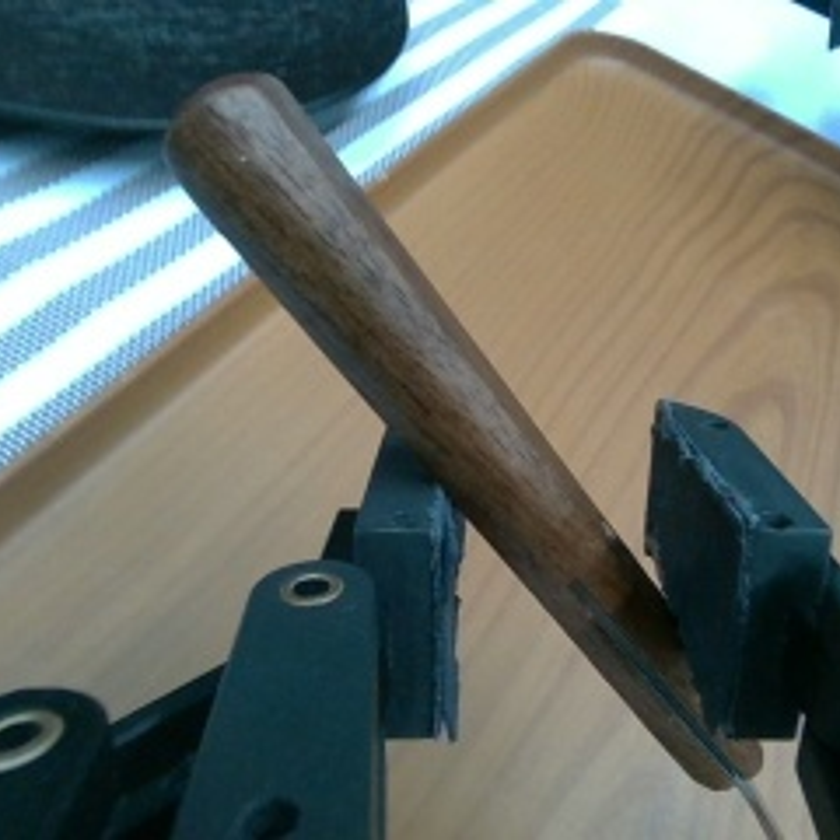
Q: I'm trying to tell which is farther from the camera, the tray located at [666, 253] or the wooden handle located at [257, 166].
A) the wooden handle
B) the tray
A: B) the tray
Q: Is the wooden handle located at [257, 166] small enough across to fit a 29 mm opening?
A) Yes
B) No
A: A) Yes
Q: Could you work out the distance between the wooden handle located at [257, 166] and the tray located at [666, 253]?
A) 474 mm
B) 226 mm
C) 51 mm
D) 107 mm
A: B) 226 mm
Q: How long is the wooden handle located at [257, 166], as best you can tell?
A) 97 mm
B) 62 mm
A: A) 97 mm
